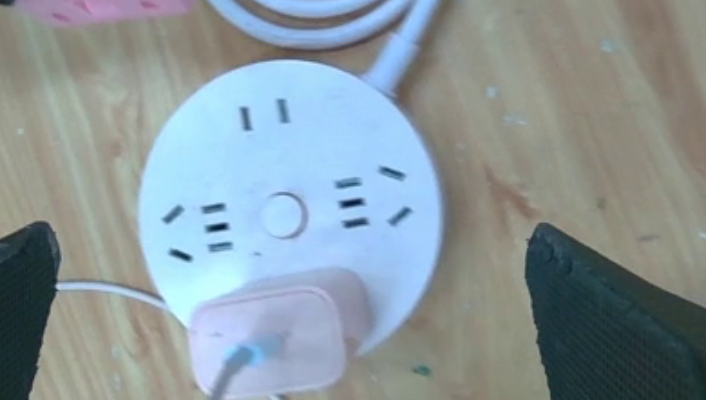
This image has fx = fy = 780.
Operator: The point at [634, 46] closer than the point at [659, 299]?
A. Yes
B. No
Robot: B
